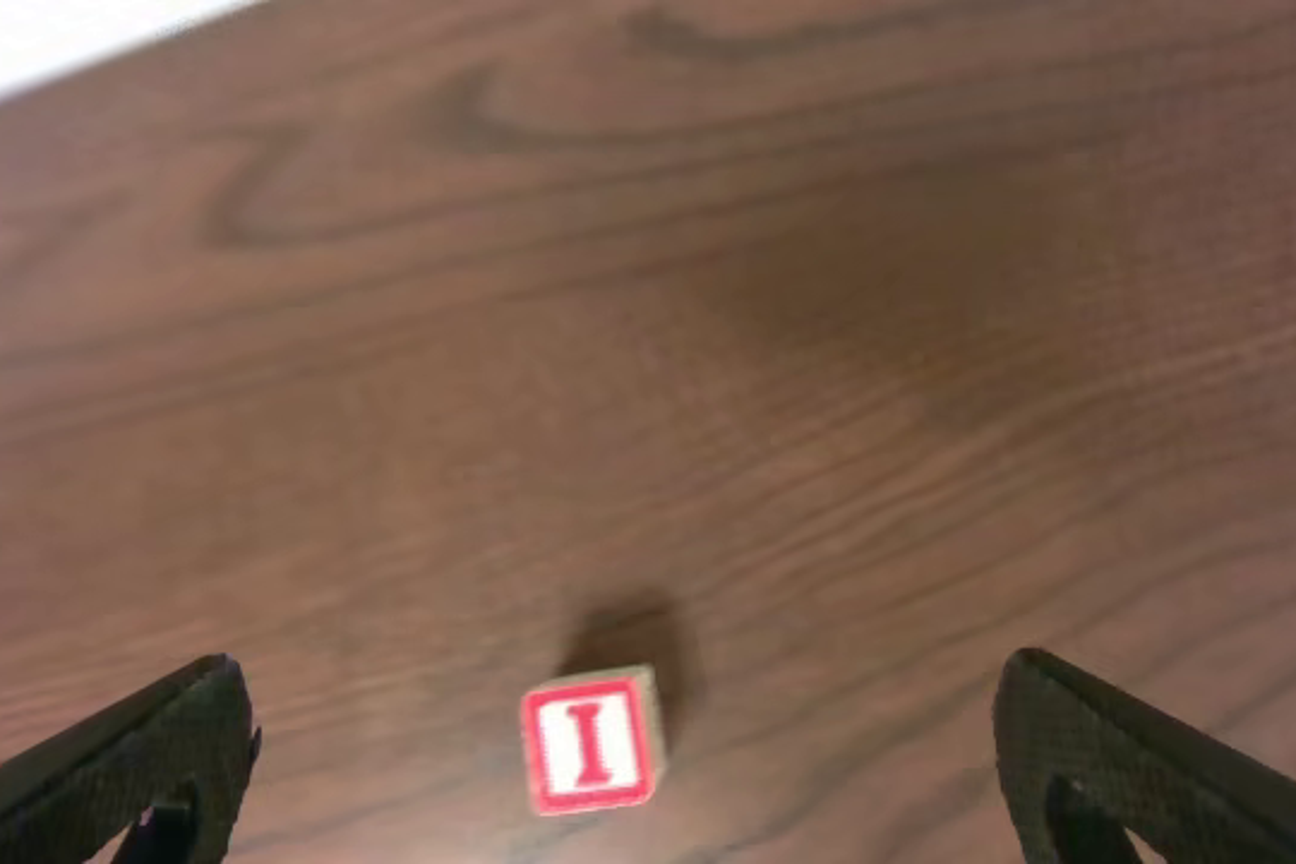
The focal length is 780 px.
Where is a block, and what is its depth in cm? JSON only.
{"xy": [594, 735], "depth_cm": 19.5}
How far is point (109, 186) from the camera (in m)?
0.292
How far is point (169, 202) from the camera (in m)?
0.286
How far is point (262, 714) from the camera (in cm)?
24.3
